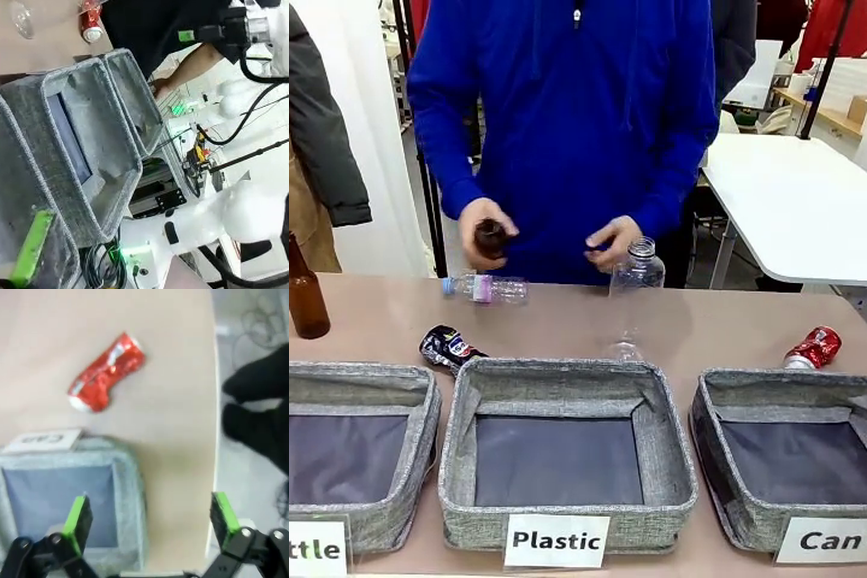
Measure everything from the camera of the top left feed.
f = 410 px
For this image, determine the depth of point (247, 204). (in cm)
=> 94.3 centimetres
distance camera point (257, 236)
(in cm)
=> 93.0 centimetres
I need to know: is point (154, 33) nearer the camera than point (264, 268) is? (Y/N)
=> Y
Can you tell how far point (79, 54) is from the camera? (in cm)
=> 90.1 centimetres
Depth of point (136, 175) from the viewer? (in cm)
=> 72.3 centimetres
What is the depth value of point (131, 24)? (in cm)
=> 124.0 centimetres
